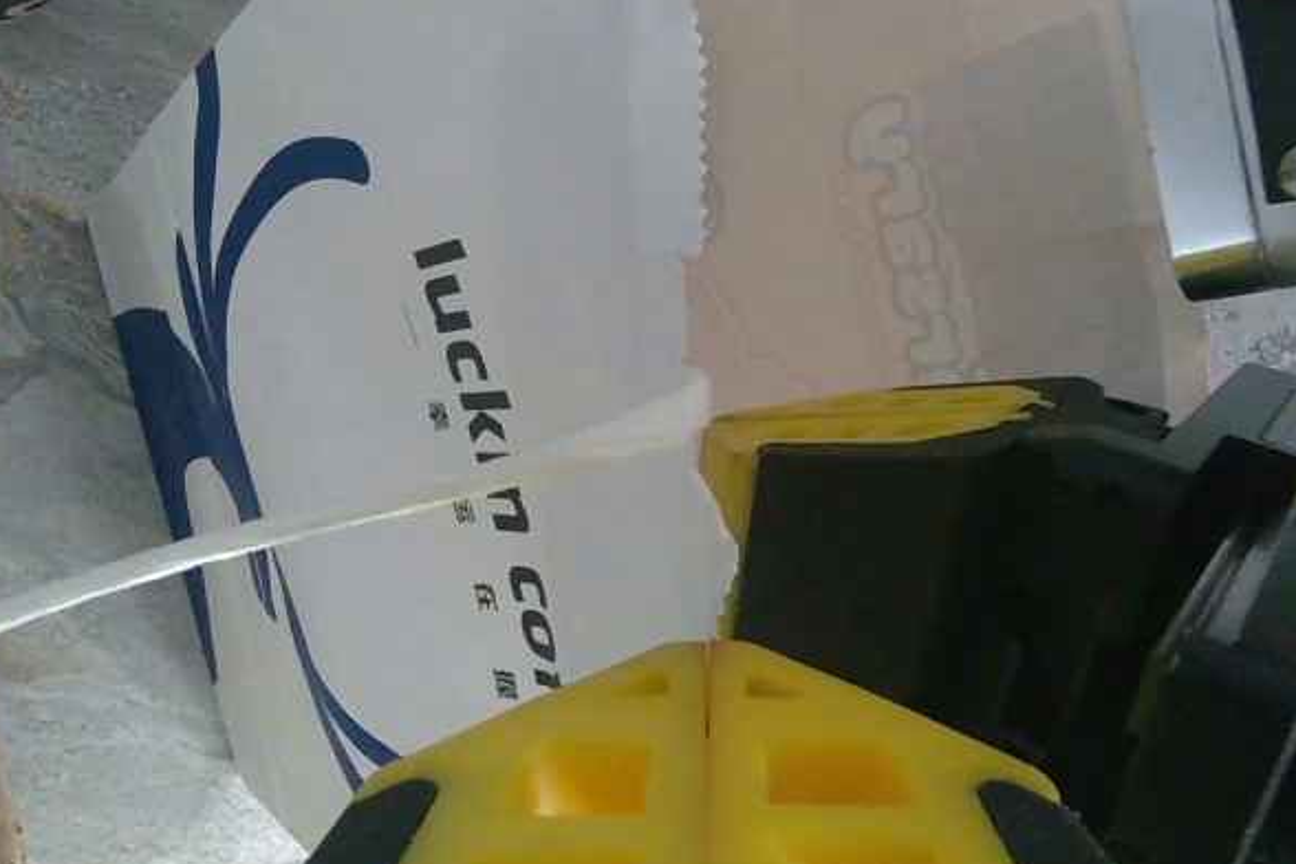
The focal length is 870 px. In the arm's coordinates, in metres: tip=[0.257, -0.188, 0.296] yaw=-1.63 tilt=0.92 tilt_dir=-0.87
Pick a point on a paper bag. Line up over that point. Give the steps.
Paper bag: at (395, 236)
Going straight down, the gripper lands at: (145, 551)
Gap right in the picture ≈ -0.008 m, ignoring height (the point only appears right of the landing spot because of the viewpoint)
Gap up in the picture ≈ 0.064 m
Picture right, in the arm's axes = (cos(yaw), sin(yaw)) = (cos(-1.63), sin(-1.63)) = (-0.059, -0.998)
Picture up, in the arm's axes = (-sin(yaw), cos(yaw)) = (0.998, -0.059)
Move = gap right × picture right + gap up × picture up = -0.008 × (-0.059, -0.998) + 0.064 × (0.998, -0.059) = (0.064, 0.004) m
New position = tip + move = (0.257, -0.188) + (0.064, 0.004) = (0.321, -0.184) m
Distance to move = √(0.064² + 0.004²) = 0.064 m
Lined up to begin with (within 0.02 m)? 0.064 ≥ 0.02, so no
